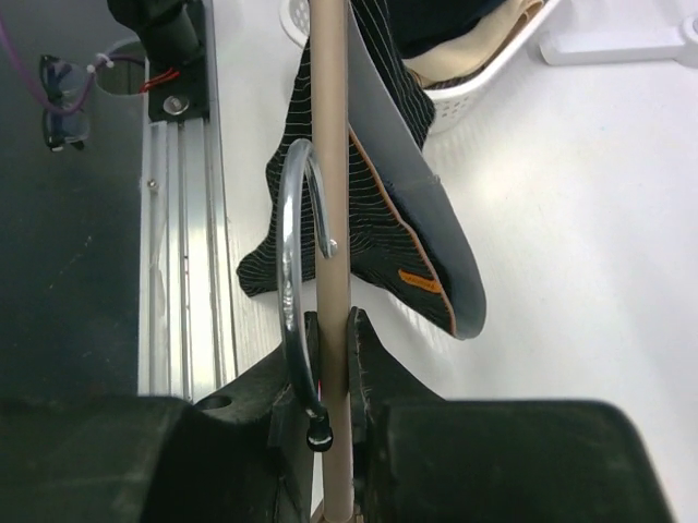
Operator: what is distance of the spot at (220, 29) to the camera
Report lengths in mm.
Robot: Roughly 554mm.
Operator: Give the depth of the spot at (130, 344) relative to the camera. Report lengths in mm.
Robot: Roughly 397mm.
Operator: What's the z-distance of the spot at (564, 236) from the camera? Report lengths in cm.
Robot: Roughly 41.5cm.
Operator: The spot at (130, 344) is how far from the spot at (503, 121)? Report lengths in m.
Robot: Roughly 0.445m.
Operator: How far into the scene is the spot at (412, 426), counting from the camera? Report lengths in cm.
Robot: Roughly 3.3cm.
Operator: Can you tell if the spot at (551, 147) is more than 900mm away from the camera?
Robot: No.
